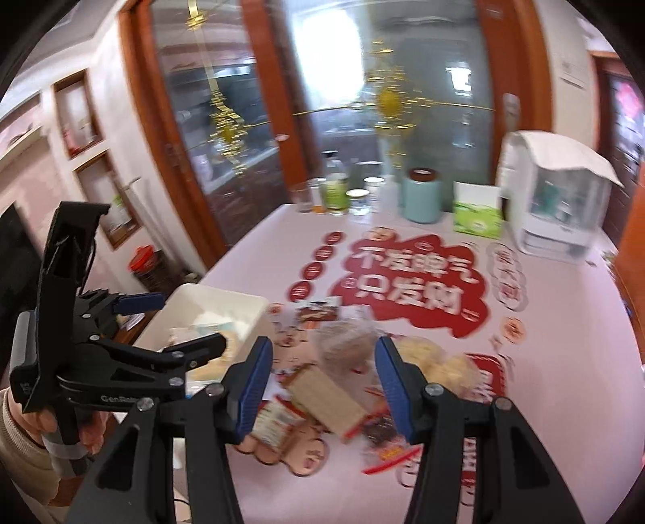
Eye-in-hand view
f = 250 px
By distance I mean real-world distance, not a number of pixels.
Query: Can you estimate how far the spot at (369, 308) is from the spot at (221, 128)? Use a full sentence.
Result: Measured point to point, the spot at (221, 128) and the spot at (369, 308) are 89.9 cm apart.
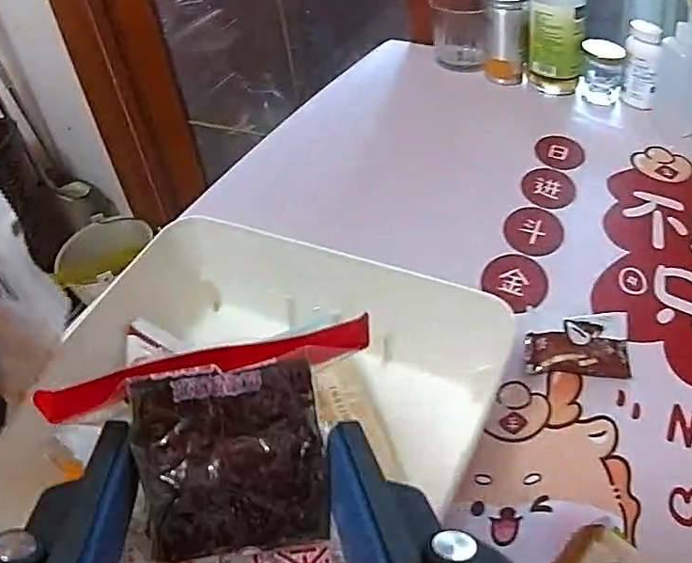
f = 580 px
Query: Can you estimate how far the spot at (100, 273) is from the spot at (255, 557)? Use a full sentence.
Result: Measured point to point, the spot at (255, 557) and the spot at (100, 273) are 134.5 cm apart.
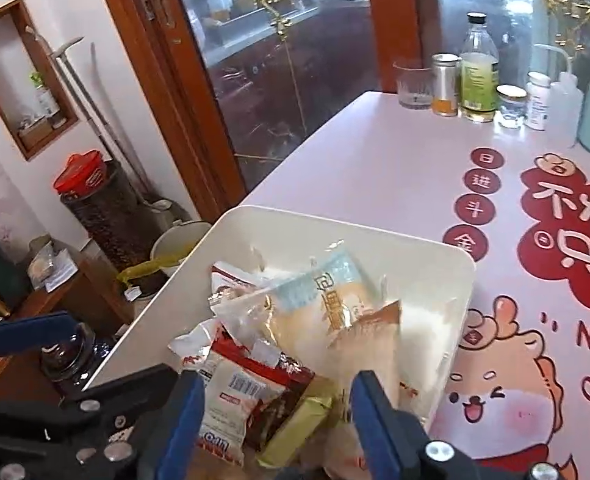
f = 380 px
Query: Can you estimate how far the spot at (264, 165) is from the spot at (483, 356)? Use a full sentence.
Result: Measured point to point, the spot at (483, 356) and the spot at (264, 165) are 100.1 cm apart.
